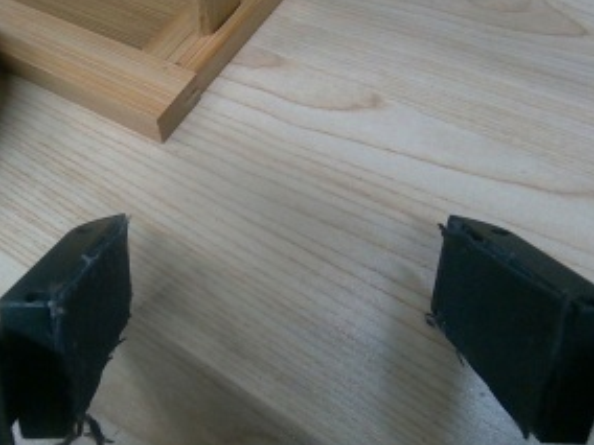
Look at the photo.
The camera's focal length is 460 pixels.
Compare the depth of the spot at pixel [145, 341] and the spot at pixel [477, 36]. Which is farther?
spot at pixel [477, 36]
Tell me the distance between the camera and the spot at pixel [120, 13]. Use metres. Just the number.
0.144
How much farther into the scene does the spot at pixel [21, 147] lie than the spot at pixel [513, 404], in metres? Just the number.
0.045
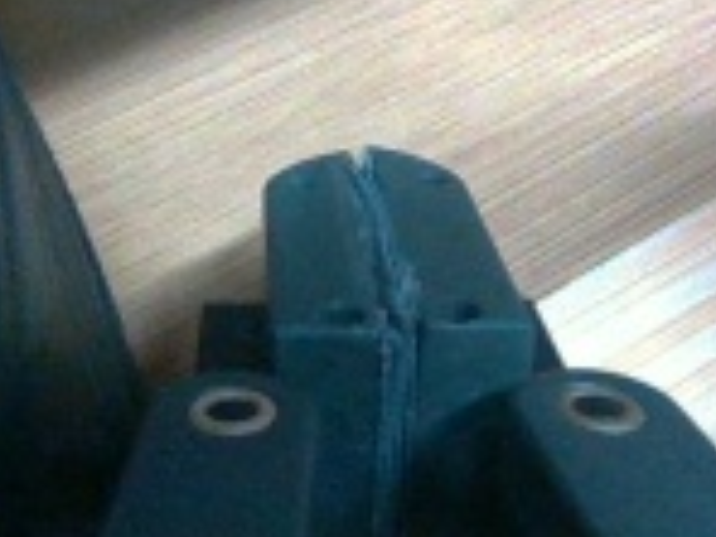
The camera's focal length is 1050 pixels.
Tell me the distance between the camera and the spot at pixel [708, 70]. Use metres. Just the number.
0.137
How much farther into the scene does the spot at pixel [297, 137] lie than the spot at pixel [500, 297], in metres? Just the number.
0.053
